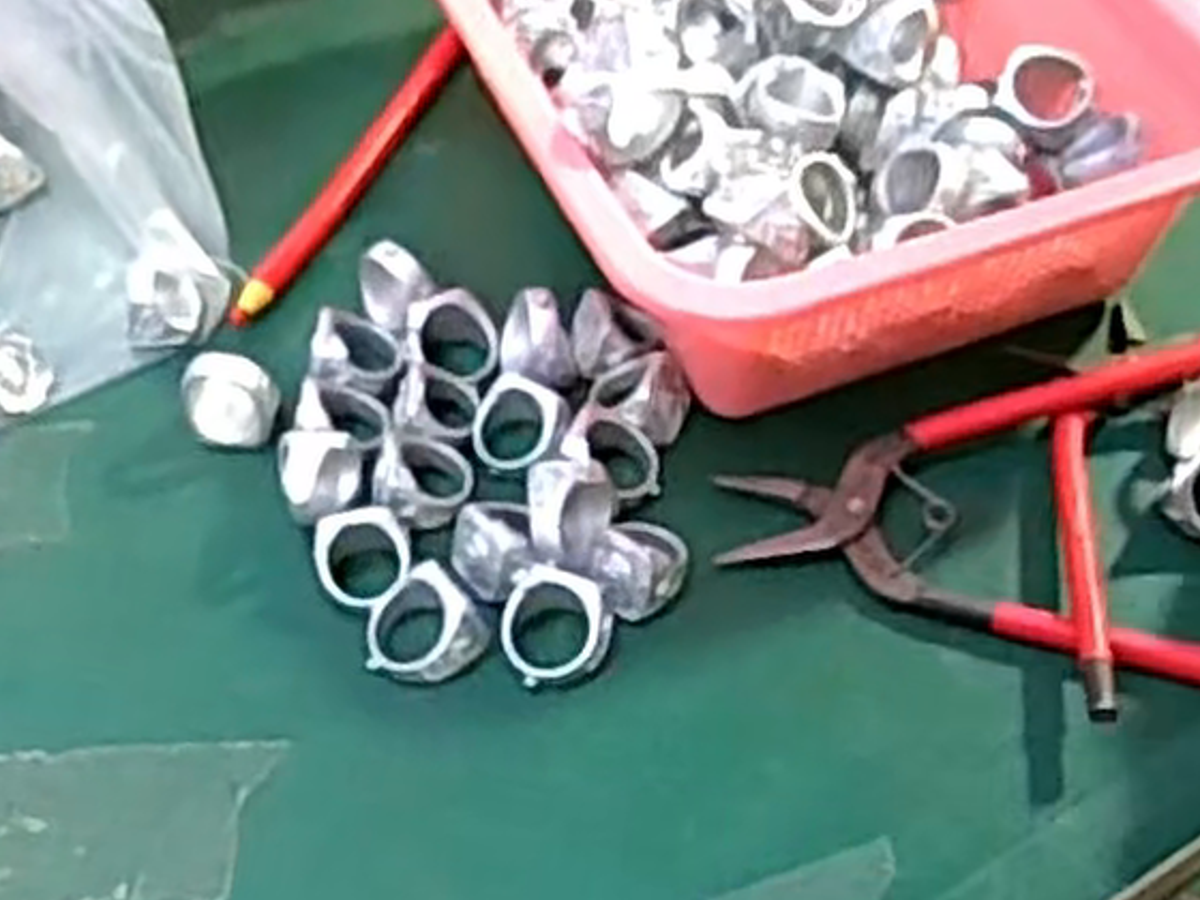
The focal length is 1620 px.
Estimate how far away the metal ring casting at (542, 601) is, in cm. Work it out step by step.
Edge pixels: (553, 564), (553, 688)
Actual span ≈ 3.1 cm
Apparent span = 688 − 564 = 124 px
Distance from the camera = focal length × actual span / apparent span = 1620 × 3.1 / 124 = 40.5 cm
